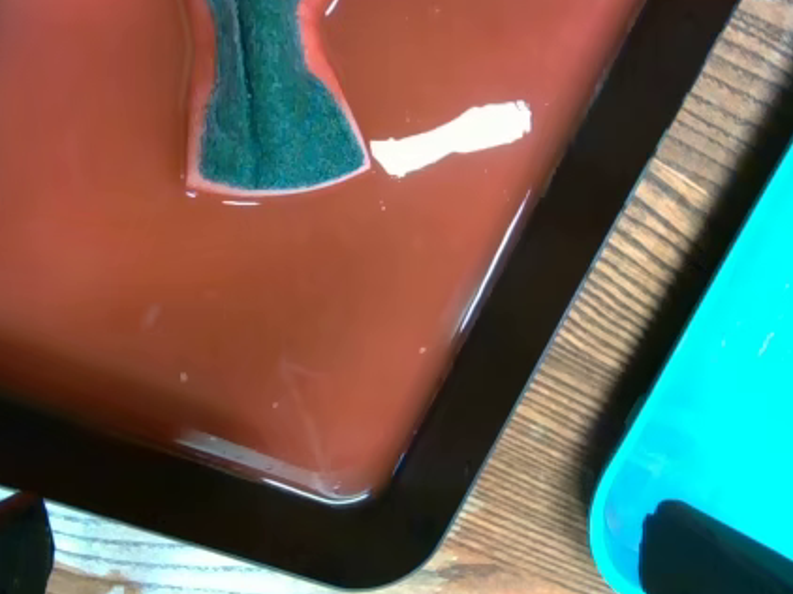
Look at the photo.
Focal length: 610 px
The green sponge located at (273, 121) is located 4.1 inches from the end effector's fingertips.
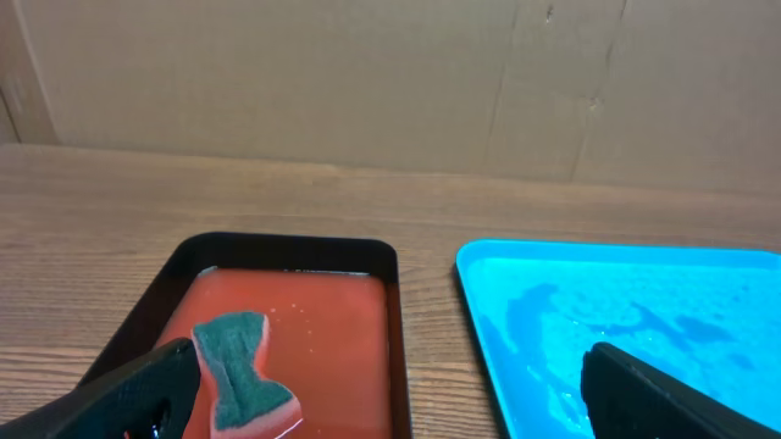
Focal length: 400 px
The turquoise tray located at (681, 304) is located 16.0 inches from the end effector's fingertips.
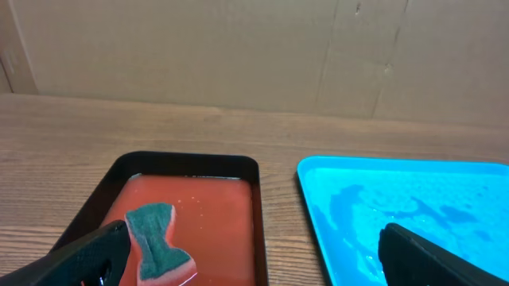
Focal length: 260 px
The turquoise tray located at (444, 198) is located 16.0 inches from the end effector's fingertips.
